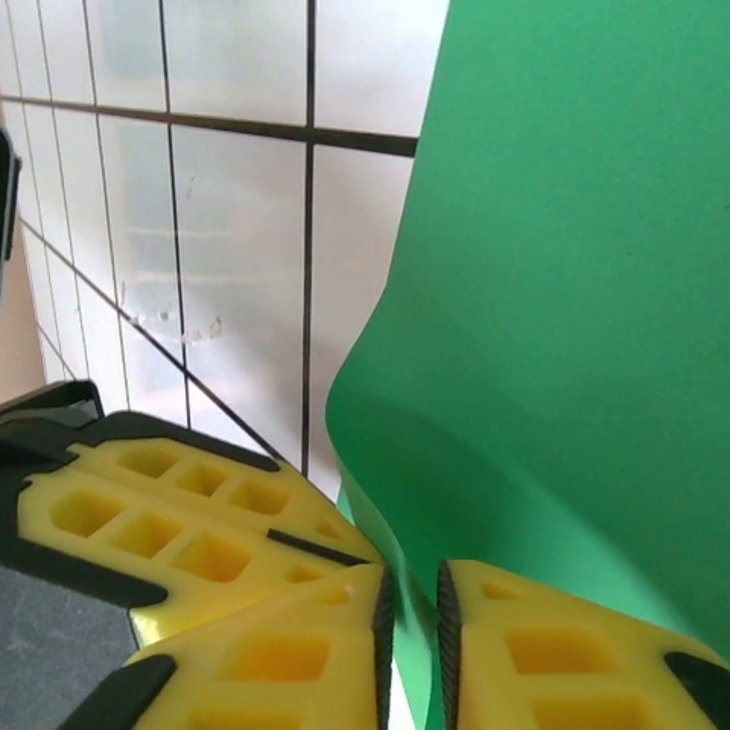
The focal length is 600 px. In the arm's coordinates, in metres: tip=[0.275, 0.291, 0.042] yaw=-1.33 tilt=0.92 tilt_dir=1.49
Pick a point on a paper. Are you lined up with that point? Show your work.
Paper: pixel (633, 304)
Going straight down, the gripper lands at: (544, 533)
Error right in the picture: about 0.016 m
Error up in the picture: about 0.043 m
Picture right, in the arm's axes = (cos(yaw), sin(yaw)) = (cos(-1.33), sin(-1.33)) = (0.238, -0.971)
Picture up, in the arm's axes = (-sin(yaw), cos(yaw)) = (0.971, 0.238)
Move = error right * picture right + error up * picture up = 0.016 * (0.238, -0.971) + 0.043 * (0.971, 0.238) = (0.046, -0.005) m
Goal = tip + move = (0.275, 0.291) + (0.046, -0.005) = (0.321, 0.286) m
Distance to move = sqrt(0.046^2 + (-0.005)^2) = 0.046 m
Lined up (within 0.02 m)? 0.046 >= 0.02, so no
